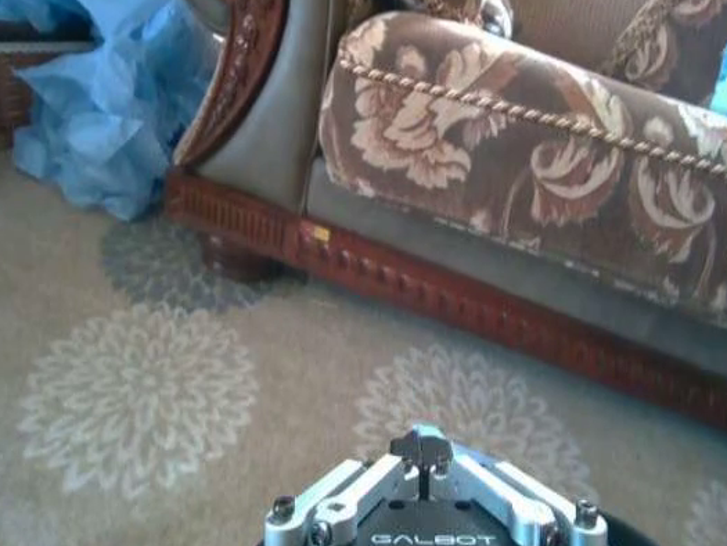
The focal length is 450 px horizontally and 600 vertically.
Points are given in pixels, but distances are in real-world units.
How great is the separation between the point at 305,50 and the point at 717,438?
1.08 metres

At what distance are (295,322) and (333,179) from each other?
0.839ft

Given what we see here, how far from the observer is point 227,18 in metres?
0.77

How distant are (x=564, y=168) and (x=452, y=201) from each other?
174mm

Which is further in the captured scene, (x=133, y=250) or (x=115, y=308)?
(x=133, y=250)

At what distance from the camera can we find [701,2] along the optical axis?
3.669 ft

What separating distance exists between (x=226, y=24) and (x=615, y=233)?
2.225 feet

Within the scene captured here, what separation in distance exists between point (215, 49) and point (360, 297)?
23.90 inches

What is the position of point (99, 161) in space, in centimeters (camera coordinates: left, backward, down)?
(52.8, -95.2, -16.6)

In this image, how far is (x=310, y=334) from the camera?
0.91 meters

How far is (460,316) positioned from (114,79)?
0.81m

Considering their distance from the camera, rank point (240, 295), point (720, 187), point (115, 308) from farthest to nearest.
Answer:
point (240, 295) > point (115, 308) > point (720, 187)

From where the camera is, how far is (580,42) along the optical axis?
134.4cm

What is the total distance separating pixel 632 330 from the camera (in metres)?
0.81

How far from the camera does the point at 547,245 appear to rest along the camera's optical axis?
707 mm

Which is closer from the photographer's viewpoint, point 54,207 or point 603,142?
point 603,142

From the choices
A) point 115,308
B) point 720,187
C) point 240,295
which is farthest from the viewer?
point 240,295

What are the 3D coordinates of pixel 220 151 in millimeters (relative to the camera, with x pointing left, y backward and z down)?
(259, -857, -166)

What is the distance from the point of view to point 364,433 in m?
0.76

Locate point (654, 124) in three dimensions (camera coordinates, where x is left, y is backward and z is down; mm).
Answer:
(-446, -664, -171)

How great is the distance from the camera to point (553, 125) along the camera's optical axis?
0.67 metres

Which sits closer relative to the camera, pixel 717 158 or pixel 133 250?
pixel 717 158

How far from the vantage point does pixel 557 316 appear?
83.8cm
